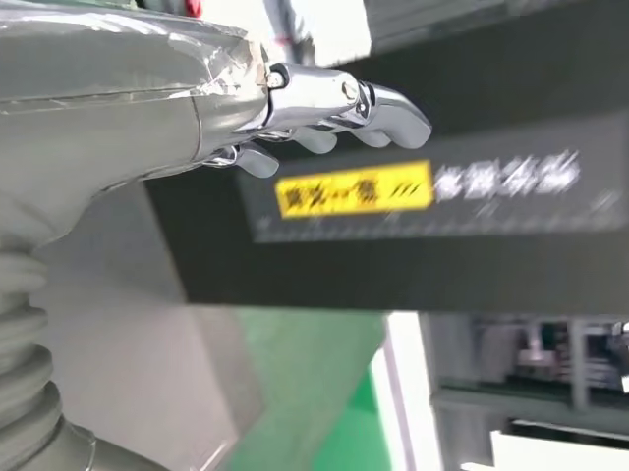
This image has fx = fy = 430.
Judging by depth only, is the black column at 516,195 nearer to the viewer than the yellow label at 355,189?
Yes.
What's the camera depth reading for pixel 278,281? No need to be exact.
29 cm.
9 cm — is pixel 558,256 closer than that to the camera?
No.
For pixel 471,265 and pixel 298,287, which is farther from the camera?
Pixel 298,287.
